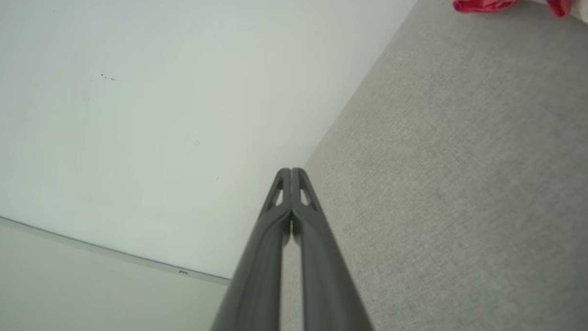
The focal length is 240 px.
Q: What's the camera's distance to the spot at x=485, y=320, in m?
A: Looks like 0.128 m.
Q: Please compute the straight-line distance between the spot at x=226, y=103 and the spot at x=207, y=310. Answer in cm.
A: I'd say 96.7 cm.
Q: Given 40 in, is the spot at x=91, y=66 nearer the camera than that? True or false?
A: True
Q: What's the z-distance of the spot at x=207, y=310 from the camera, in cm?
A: The camera is 106.2 cm from the spot at x=207, y=310.
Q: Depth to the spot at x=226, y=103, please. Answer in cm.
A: Maybe 60.9 cm.
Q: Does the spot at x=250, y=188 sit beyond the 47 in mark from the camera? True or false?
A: False
